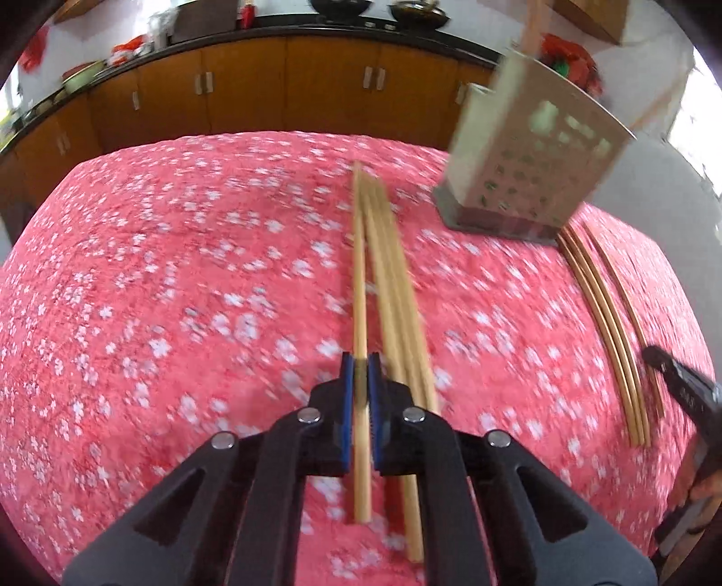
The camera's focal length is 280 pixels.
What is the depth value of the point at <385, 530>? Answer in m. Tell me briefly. From the viewpoint of this photo, the point at <385, 530> is 0.086 metres away.
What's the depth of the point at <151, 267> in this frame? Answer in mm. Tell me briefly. Seen from the camera, the point at <151, 267> lies at a depth of 144 millimetres.
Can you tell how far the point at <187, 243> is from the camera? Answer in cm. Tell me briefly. The point at <187, 243> lies at roughly 15.9 centimetres from the camera.
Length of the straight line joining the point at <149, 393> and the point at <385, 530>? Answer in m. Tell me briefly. The point at <149, 393> and the point at <385, 530> are 0.128 metres apart.
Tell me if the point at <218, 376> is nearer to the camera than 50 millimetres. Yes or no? no
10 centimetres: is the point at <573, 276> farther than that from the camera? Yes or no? yes
